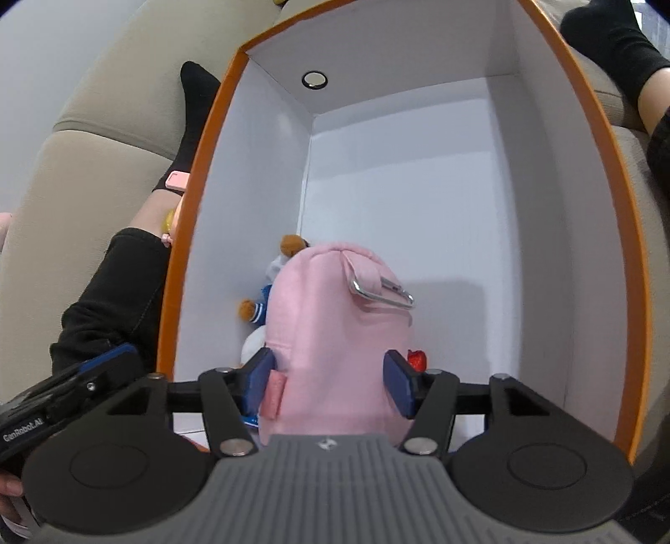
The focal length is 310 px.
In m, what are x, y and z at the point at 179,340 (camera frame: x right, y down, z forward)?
(-0.082, 0.033, 0.150)

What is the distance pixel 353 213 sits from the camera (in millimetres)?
228

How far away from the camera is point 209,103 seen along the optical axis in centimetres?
39.7

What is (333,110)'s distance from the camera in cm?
26.0

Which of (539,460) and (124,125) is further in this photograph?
(124,125)

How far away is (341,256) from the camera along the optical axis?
5.25 inches

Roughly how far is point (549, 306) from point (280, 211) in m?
0.193

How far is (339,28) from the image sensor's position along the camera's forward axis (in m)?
0.177

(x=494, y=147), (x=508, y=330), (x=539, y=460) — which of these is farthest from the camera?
(x=494, y=147)

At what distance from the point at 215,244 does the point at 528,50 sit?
0.824 feet

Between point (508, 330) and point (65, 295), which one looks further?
point (65, 295)

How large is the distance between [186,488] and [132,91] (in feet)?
1.804

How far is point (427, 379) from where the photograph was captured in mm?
90

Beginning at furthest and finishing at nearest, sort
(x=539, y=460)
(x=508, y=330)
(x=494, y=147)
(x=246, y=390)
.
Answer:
(x=494, y=147) > (x=508, y=330) > (x=246, y=390) > (x=539, y=460)

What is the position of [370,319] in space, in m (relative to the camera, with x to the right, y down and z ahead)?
(0.017, 0.018, 0.136)

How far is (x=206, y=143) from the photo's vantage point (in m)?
0.167

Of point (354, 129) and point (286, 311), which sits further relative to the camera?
point (354, 129)

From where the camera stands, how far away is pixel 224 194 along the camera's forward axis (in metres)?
0.179

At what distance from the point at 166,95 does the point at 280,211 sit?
1.244 feet

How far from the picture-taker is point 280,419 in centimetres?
11.0

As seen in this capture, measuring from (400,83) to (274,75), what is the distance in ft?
0.353

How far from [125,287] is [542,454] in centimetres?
35.4

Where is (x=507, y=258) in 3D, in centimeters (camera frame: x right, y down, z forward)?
(10.5, -1.2, 16.5)
